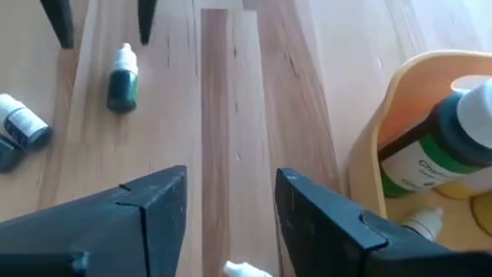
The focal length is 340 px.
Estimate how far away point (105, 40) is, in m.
0.251
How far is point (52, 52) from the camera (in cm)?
24.4
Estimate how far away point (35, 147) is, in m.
0.212
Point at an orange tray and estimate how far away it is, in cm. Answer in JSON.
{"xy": [420, 86], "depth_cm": 18.0}
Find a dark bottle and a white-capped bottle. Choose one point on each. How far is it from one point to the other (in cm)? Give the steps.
Dark bottle: pixel (0, 153), depth ≈ 19.7 cm
White-capped bottle: pixel (30, 131), depth ≈ 20.3 cm
Difference in the image plane ≈ 2.0 cm
Depth difference = 20.3 - 19.7 = 0.6 cm
Straight-line distance = sqrt(difference in the image plane^2 + depth difference^2) = sqrt(2.0^2 + 0.6^2) = 2.1 cm
